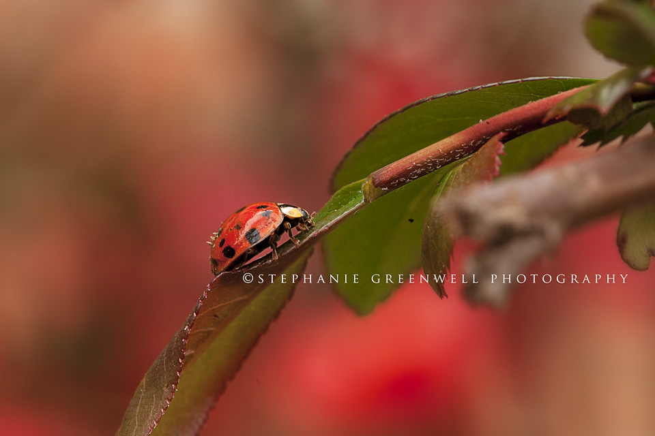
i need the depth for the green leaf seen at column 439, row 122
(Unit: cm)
5.3 centimetres.
